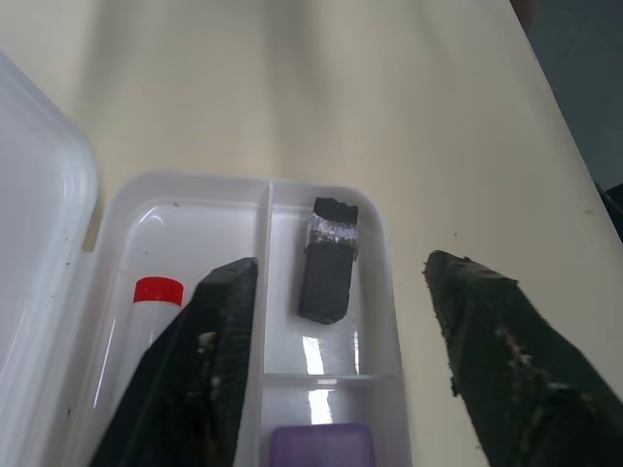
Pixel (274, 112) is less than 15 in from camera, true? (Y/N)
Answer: Y
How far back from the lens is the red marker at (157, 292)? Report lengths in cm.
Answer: approximately 11.2 cm
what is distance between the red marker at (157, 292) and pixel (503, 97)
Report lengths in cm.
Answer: approximately 18.2 cm
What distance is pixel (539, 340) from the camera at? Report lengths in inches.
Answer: approximately 2.5 in
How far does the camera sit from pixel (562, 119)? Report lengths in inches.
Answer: approximately 7.6 in
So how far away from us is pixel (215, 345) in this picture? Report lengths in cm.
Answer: approximately 6.8 cm
